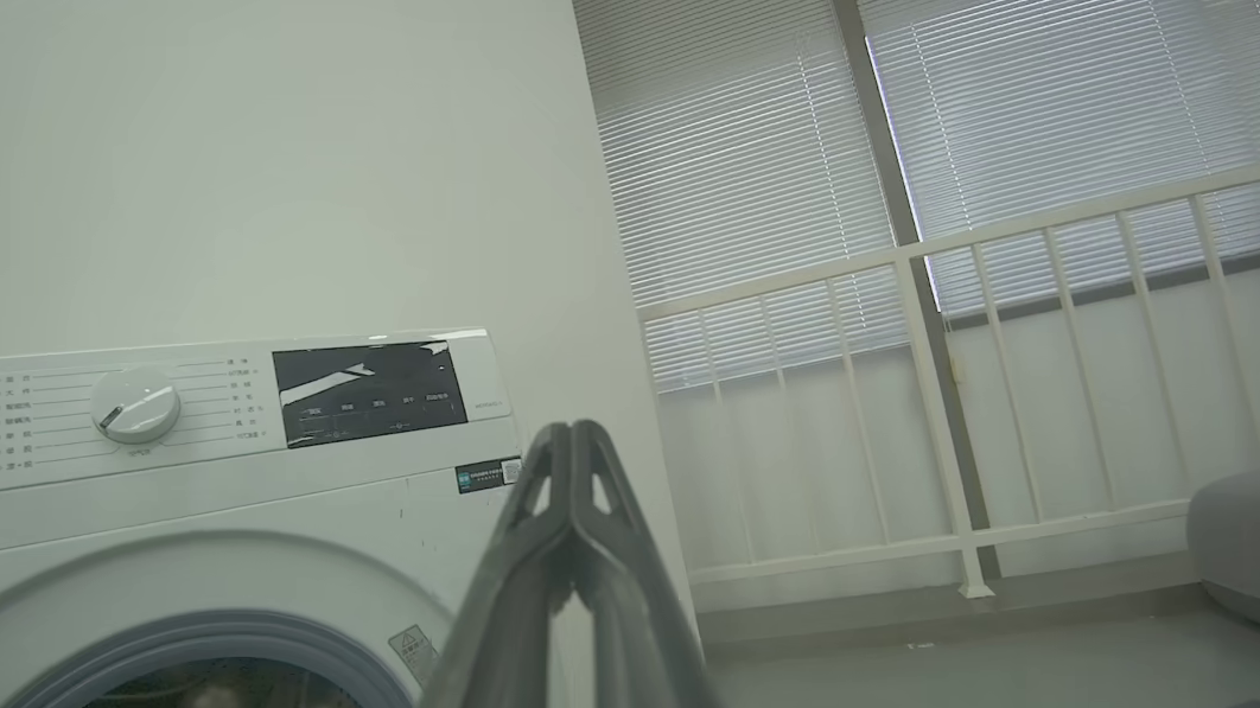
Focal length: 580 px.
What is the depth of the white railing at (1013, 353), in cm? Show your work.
Physical span: about 79.7 cm
Endpoints: (983, 227), (1057, 534)
Apparent span = sqrt((1057 - 983)^2 + (534 - 227)^2) = 316 px
Distance from the camera = focal length * physical span / apparent span = 580 * 79.7 / 316 = 146.3 cm
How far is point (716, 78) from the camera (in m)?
1.582
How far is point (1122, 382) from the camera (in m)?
1.382
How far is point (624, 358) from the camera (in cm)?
129.4
